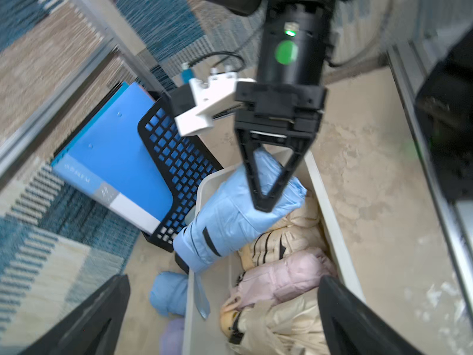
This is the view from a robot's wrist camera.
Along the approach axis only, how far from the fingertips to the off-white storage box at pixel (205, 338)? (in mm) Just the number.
74
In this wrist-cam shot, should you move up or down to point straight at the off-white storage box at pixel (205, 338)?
down
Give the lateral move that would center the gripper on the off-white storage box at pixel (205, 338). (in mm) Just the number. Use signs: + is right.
-24
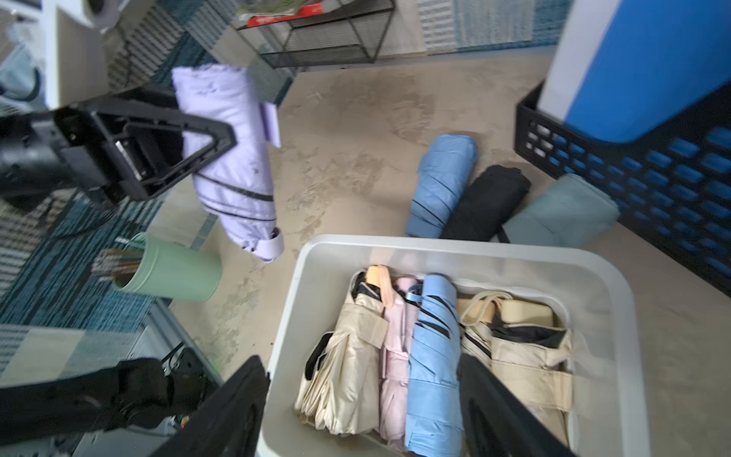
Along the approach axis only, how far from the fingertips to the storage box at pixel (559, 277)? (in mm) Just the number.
119
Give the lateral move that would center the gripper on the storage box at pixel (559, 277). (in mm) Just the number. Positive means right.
+170
